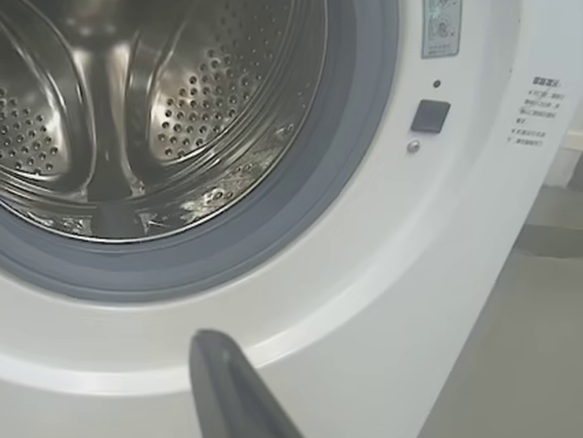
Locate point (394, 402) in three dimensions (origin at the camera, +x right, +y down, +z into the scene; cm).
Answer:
(8.1, 15.4, 61.3)

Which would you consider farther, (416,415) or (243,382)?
(416,415)

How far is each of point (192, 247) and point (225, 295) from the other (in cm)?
4.6

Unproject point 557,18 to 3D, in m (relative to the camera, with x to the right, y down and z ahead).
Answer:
(0.158, -0.124, 0.487)

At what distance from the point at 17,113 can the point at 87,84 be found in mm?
87

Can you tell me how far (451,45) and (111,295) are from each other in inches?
11.26

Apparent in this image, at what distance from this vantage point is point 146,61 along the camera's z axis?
0.75m

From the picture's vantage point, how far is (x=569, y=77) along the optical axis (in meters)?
0.51

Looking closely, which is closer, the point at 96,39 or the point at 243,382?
the point at 243,382

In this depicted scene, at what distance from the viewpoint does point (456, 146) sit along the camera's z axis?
0.53 meters

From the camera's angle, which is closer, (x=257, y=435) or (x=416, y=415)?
(x=257, y=435)

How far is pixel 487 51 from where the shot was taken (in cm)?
49.7

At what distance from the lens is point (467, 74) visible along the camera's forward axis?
1.657ft

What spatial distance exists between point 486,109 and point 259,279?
191 millimetres

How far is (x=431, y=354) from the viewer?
59.7 centimetres

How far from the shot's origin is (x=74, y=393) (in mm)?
505

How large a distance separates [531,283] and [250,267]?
105.9 centimetres

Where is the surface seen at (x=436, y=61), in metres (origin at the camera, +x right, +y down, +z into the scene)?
(0.090, -0.102, 0.494)

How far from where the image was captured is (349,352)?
1.864ft

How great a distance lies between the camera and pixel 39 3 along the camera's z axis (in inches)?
26.84

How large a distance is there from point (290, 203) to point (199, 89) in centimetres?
32.8
